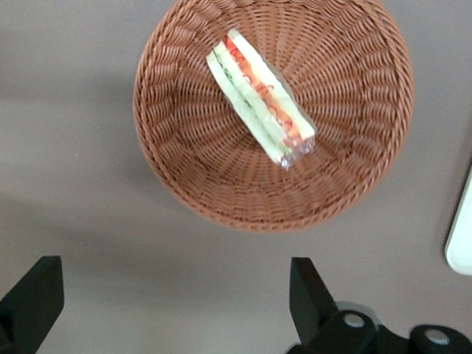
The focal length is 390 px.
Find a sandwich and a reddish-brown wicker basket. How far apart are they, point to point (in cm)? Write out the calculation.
Sandwich: at (260, 98), depth ≈ 36.5 cm
Reddish-brown wicker basket: at (176, 134), depth ≈ 46.3 cm
Offset across the image ≈ 9.4 cm
Depth offset = 46.3 − 36.5 = 9.8 cm
Straight-line distance = √(offset across the image² + depth offset²) = √(9.4² + 9.8²) = 13.6 cm
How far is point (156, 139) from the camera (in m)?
0.432
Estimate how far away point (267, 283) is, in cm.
53.7
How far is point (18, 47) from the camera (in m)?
0.454
